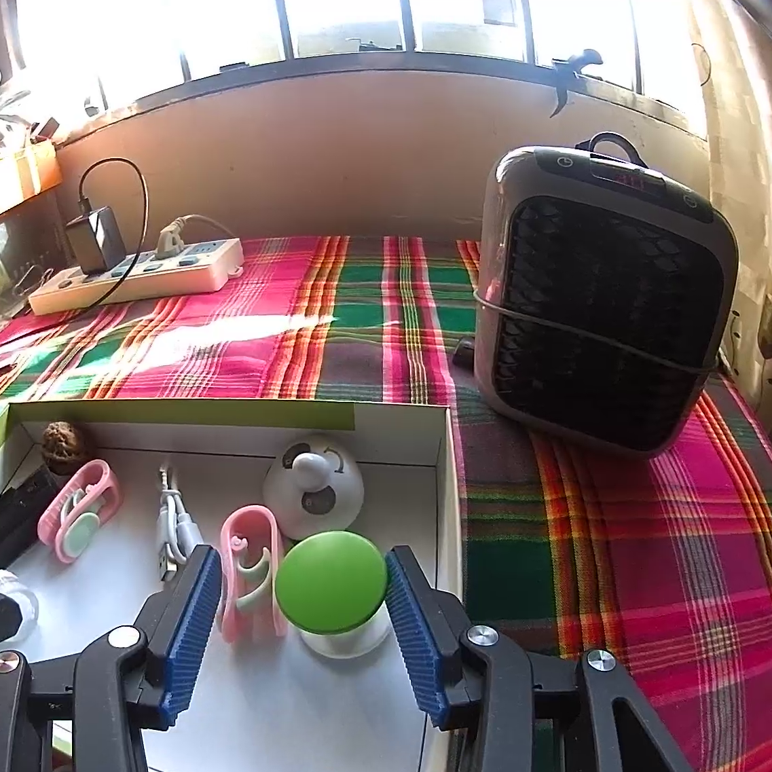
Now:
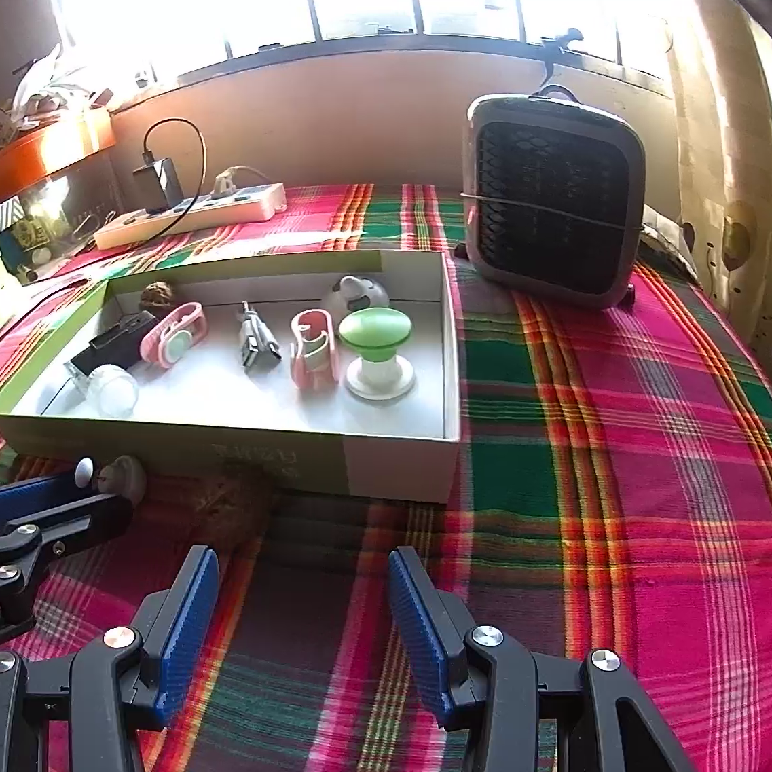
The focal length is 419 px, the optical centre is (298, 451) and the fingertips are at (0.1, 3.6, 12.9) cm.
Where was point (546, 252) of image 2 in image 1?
[587, 392]
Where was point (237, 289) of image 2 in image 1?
[159, 436]
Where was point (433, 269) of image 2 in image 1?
[429, 429]
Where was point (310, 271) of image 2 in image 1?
[254, 423]
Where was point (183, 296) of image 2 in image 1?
[93, 442]
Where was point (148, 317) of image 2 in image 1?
[48, 479]
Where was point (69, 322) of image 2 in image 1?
out of view
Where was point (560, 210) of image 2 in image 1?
[616, 340]
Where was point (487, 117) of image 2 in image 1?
[529, 187]
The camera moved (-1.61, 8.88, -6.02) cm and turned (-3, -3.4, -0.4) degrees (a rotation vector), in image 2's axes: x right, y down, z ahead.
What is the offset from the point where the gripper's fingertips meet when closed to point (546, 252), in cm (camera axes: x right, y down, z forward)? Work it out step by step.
Same point in image 1: (587, 392)
Lens distortion: too large to triangulate
Estimated depth ≈ 19.9 cm
Right of the camera ≈ 15.0 cm
Down from the camera ≈ -12.0 cm
Offset = (right, down, depth) - fingertips = (15.0, -12.0, 19.9) - (0.1, 3.6, 12.9) = (14.9, -15.6, 7.0) cm
Would the fingertips close on that exact spot? no
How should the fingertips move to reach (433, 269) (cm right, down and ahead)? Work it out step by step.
Same point in image 1: (429, 429)
Lens distortion: too large to triangulate
Estimated depth ≈ 21.8 cm
Right of the camera ≈ 7.9 cm
Down from the camera ≈ -10.6 cm
Offset = (right, down, depth) - fingertips = (7.9, -10.6, 21.8) - (0.1, 3.6, 12.9) = (7.8, -14.2, 8.9) cm
Would the fingertips close on that exact spot? no
